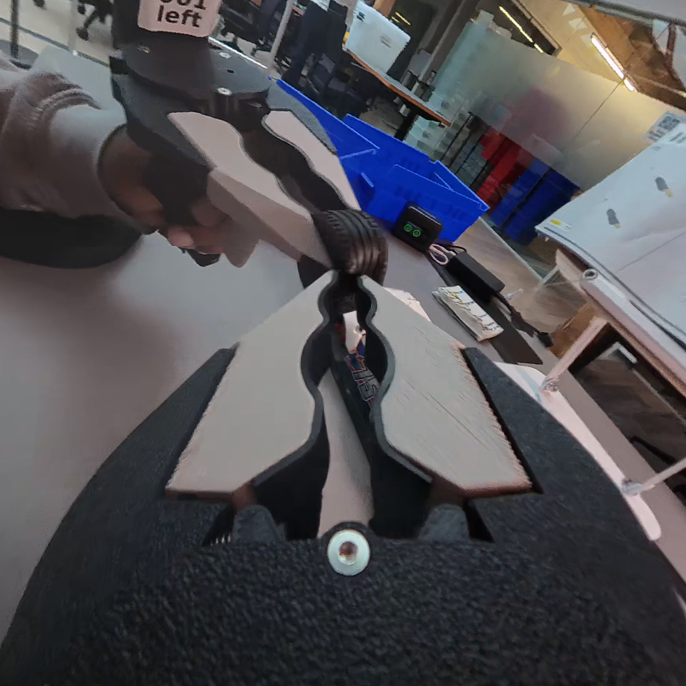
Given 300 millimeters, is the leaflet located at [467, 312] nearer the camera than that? no
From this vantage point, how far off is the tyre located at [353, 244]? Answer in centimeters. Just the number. 14.3
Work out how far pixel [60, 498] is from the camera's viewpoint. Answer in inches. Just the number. 7.3
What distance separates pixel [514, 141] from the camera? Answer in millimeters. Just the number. 4405
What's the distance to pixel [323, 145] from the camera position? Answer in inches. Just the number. 7.5
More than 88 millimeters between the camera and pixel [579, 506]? no
